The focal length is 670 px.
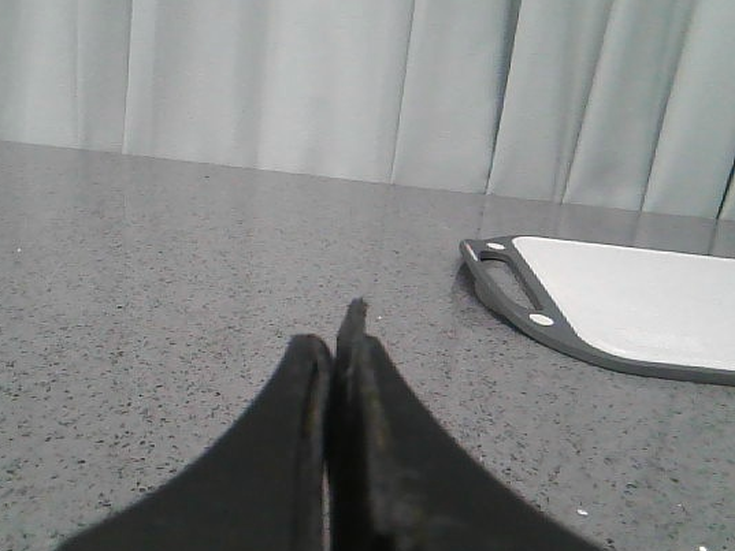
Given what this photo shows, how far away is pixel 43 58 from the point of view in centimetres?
72.1

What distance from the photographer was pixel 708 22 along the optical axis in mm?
741

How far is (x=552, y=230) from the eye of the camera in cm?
68.0

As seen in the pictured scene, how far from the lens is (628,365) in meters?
0.40

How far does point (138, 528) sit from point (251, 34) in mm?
729

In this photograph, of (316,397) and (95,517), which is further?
(95,517)

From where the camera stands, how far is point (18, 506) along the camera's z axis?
0.24 m

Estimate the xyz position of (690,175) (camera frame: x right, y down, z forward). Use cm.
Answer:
(37.9, -11.8, 80.4)

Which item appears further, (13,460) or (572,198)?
(572,198)

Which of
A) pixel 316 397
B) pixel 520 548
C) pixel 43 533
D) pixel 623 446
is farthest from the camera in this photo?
pixel 623 446

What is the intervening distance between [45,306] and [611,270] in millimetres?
419

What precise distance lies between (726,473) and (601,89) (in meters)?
0.55

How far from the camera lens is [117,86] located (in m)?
0.74

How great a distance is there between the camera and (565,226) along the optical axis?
2.291ft

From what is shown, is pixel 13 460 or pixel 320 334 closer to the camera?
pixel 13 460

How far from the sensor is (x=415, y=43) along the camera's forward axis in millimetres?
728

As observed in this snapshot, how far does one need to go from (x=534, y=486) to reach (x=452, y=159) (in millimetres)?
543

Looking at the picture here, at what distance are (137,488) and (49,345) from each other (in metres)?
0.13

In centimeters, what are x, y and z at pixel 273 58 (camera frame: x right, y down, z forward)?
(-10.5, -24.3, 73.2)

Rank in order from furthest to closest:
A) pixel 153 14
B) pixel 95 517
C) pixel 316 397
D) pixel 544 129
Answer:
pixel 544 129 → pixel 153 14 → pixel 95 517 → pixel 316 397

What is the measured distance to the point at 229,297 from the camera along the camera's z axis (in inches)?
16.85

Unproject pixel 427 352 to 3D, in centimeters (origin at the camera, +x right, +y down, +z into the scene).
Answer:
(3.4, 4.4, 39.0)

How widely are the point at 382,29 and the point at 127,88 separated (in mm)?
293
